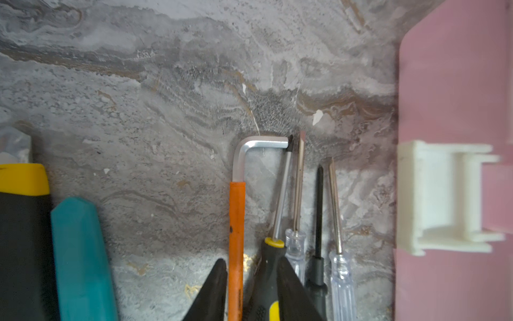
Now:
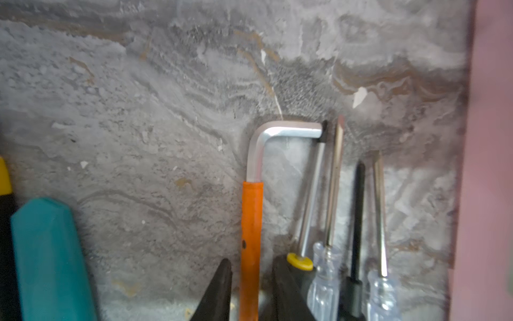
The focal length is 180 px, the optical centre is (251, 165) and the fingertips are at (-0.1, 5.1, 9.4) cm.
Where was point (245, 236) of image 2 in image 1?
[231, 224]
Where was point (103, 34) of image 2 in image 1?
[124, 73]
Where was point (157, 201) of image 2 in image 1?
[163, 199]
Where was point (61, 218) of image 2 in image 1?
[88, 213]
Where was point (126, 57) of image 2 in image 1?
[140, 90]
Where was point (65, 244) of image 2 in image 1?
[91, 232]
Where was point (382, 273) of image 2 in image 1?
[339, 251]
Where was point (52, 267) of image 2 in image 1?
[82, 250]
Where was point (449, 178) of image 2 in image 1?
[389, 177]
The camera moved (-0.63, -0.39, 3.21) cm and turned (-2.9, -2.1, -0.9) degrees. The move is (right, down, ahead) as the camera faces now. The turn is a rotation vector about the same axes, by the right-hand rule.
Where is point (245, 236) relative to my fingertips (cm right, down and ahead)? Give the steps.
Same point in image 1: (231, 224)
Lens distortion: small
Corrected for the turn = (231, 224) rotated by (2.9, 2.1, 0.9) degrees = (237, 214)
Shift in y = 214 - 236 = -22 px
Pixels from centre = 214 - 165 = 49 px
Depth = (focal length × move down - pixels from centre × move ahead) / shift = (180 × (-0.39) - 49 × 3.21) / (-22) = (-70.2 - 157.29) / (-22) = -227.49 / (-22) = 10.3 cm
Right of the camera ≈ -0.4 cm
Down from the camera ≈ 3.8 cm
From the fingertips = (right, down, depth) - fingertips = (-0.4, 3.8, 10.3) - (-0.1, 5.1, 9.4) = (-0.3, -1.3, 0.9) cm
Between the fingers? maybe
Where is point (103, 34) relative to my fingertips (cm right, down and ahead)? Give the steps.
Same point in image 1: (124, 73)
Lens distortion: small
Corrected for the turn = (124, 73) rotated by (2.9, 2.1, 0.9) degrees = (132, 62)
Shift in x = 132 - 103 = 29 px
Pixels from centre = 132 - 251 = -119 px
Depth = (focal length × move right - pixels from centre × move ahead) / shift = (180 × (-0.63) - (-119) × 3.21) / 29 = (-113.4 - (-381.99)) / 29 = 268.59 / 29 = 9.3 cm
Right of the camera ≈ -7.6 cm
Down from the camera ≈ -6.3 cm
From the fingertips = (right, down, depth) - fingertips = (-7.6, -6.3, 9.3) - (-0.1, 5.1, 9.4) = (-7.5, -11.4, -0.1) cm
Between the fingers? no
